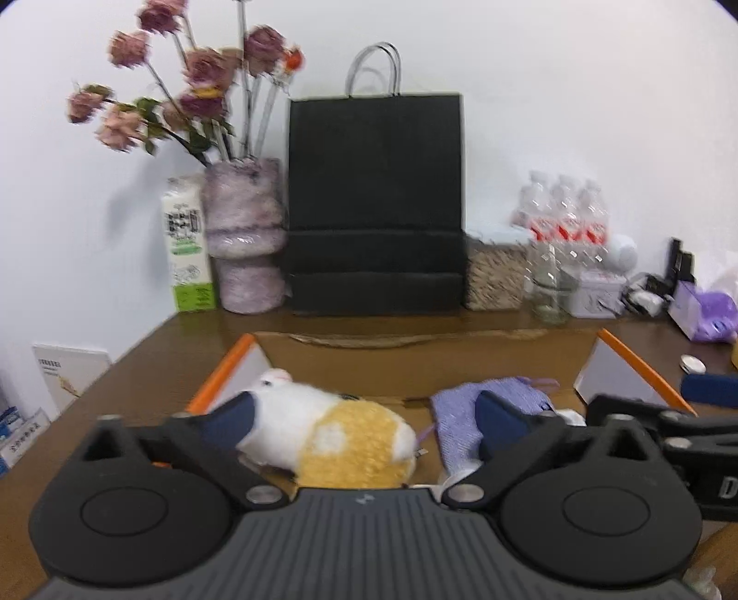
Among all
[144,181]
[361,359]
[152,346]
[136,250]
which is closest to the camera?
[361,359]

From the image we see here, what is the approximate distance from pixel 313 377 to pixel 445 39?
586 millimetres

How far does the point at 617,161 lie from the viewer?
504mm

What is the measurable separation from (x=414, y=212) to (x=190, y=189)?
0.360 metres

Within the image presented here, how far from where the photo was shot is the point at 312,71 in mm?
489

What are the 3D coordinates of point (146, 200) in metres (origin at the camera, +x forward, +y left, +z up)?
(0.577, 0.451, 0.223)

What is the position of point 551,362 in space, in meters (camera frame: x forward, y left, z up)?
(0.286, -0.173, -0.049)

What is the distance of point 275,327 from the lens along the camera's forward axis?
1.590 feet

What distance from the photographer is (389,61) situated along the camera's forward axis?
478mm

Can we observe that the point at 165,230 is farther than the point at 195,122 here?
Yes

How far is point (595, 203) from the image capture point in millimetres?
512

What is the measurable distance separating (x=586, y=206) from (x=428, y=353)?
0.478m

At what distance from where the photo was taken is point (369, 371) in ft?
0.975

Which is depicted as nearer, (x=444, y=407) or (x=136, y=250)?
(x=444, y=407)

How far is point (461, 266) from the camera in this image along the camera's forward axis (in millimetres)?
483

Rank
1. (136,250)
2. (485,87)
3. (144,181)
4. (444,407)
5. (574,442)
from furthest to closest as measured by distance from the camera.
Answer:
(136,250) > (144,181) > (485,87) > (444,407) > (574,442)

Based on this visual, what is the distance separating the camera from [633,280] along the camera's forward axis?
56.5 centimetres

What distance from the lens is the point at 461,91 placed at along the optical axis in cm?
49.2

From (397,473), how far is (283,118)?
22.19 inches

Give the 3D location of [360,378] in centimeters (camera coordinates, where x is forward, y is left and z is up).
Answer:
(29.9, 0.5, -6.1)

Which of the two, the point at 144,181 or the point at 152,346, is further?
the point at 144,181

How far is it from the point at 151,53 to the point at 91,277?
1.765 feet

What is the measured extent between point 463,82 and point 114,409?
0.692 m
